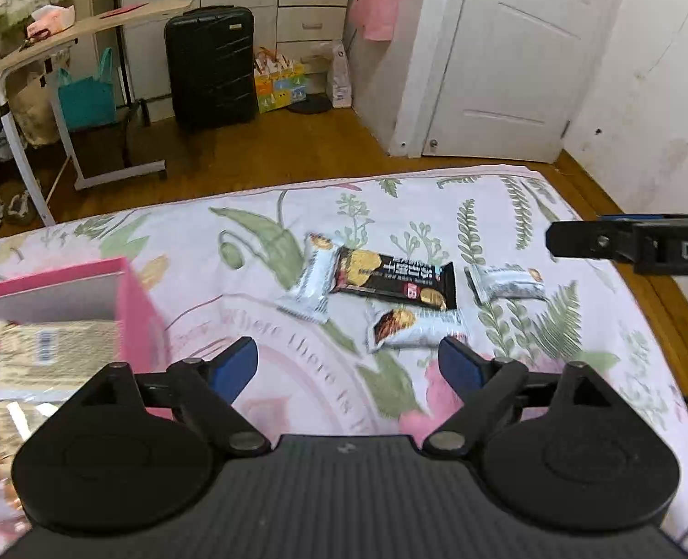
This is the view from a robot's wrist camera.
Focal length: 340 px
### Locate a beige snack bag and estimate the distance from the camera (m).
(x=56, y=350), 0.19 meters

### Find the pink box and give the pixel.
(x=131, y=295)

### distance from camera to the black snack pack? A rough figure will do.
Approximately 0.35 meters.

### Please identify which of the white door and the point at (x=586, y=381) is nearest the camera.
The point at (x=586, y=381).

